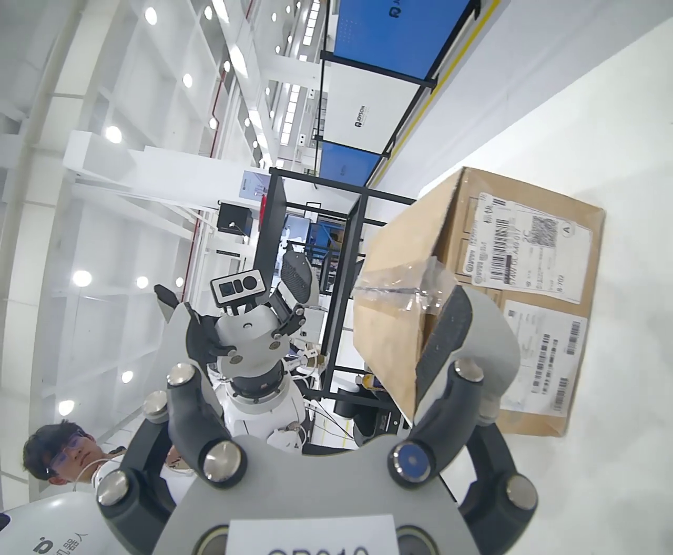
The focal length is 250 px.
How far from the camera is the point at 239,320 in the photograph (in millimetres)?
252

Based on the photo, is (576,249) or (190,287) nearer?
(576,249)

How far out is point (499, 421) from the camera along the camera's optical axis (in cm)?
23.0

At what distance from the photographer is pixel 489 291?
230 millimetres

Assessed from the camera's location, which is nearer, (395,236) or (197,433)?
(197,433)

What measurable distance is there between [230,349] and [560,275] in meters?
0.320

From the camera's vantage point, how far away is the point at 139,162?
12.500 ft

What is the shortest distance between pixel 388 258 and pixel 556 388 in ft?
0.770

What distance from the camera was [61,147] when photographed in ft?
9.469

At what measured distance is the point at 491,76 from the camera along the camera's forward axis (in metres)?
1.461

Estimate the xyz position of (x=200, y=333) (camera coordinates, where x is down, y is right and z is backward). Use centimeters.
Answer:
(2.4, -5.2, -10.2)

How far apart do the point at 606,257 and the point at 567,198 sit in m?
0.069

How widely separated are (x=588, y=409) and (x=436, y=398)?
0.278m

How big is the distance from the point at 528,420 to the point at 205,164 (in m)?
4.660

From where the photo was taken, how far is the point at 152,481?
6.5cm

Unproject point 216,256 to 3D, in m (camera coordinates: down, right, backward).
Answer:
(-0.402, -2.506, -5.661)

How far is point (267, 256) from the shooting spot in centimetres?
98.4

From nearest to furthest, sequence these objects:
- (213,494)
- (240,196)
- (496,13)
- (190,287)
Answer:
(213,494), (496,13), (240,196), (190,287)

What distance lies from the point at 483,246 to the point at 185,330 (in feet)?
0.793

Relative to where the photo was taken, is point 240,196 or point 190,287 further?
point 190,287

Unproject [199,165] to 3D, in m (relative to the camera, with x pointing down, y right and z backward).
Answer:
(-1.726, -2.035, -3.920)

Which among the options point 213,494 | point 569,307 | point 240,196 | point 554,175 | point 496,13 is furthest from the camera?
point 240,196

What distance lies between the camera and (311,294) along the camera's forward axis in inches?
9.02
